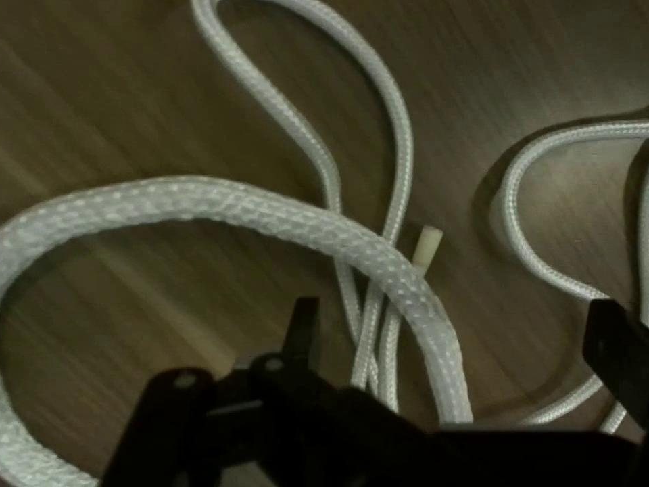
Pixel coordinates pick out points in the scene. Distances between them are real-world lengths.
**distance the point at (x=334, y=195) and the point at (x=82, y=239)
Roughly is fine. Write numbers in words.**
eight centimetres

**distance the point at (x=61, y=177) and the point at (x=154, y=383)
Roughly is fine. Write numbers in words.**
eight centimetres

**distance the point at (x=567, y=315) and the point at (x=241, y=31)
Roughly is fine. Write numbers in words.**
seventeen centimetres

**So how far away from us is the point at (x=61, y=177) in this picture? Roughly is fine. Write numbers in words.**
sixteen centimetres

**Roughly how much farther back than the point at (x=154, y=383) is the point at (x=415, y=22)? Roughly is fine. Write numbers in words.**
five centimetres

